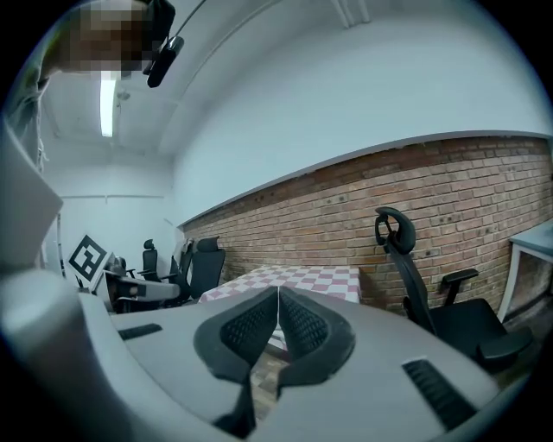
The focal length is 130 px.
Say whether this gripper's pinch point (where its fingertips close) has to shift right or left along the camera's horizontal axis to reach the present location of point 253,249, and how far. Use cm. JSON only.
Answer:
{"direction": "left", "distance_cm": 23.1}

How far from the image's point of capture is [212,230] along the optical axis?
1.724m

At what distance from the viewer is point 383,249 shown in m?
0.655

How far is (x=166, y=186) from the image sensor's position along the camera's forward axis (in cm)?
234.8

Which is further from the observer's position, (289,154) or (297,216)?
(297,216)

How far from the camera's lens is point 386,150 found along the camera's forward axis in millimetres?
596

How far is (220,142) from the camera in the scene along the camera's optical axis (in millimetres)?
1280

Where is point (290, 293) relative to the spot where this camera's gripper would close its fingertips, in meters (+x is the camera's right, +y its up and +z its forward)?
(0.017, -0.004, -0.012)

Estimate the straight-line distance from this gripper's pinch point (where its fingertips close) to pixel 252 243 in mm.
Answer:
1188

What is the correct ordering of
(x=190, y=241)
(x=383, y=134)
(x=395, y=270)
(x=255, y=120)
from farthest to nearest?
(x=190, y=241) > (x=255, y=120) > (x=395, y=270) > (x=383, y=134)

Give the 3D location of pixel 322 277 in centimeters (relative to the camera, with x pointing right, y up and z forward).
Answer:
(26.2, -32.5, 70.5)

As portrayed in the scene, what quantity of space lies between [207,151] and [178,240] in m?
2.059

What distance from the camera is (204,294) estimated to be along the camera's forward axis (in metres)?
0.677

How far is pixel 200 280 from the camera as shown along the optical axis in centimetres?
118.5

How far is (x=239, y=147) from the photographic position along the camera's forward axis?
110.3cm

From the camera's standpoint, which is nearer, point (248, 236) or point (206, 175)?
point (248, 236)

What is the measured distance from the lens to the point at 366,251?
2.337ft

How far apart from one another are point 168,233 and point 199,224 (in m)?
1.085

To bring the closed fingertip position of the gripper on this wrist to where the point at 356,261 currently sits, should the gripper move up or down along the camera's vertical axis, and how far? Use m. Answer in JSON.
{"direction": "down", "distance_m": 0.200}

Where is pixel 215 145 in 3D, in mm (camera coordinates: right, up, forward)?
(-742, 914, 1342)

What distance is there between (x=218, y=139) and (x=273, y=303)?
5.722ft

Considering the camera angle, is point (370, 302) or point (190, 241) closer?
point (370, 302)

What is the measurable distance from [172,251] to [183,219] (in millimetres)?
904

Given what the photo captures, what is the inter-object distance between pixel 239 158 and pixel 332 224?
38.40 inches

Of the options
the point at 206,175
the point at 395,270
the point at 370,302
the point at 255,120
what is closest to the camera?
the point at 395,270

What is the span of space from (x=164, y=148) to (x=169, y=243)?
2.106 m

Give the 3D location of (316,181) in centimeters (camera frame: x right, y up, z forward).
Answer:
(27.2, 28.2, 87.2)
